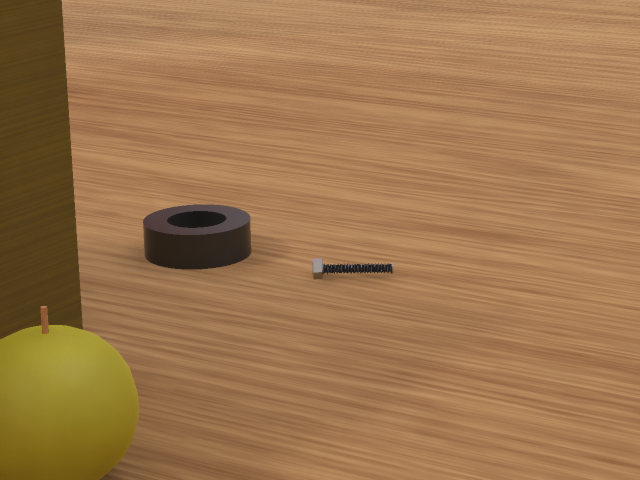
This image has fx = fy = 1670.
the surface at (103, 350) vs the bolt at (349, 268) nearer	surface at (103, 350)
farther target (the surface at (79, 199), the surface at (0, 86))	surface at (79, 199)
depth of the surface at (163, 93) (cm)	129.9
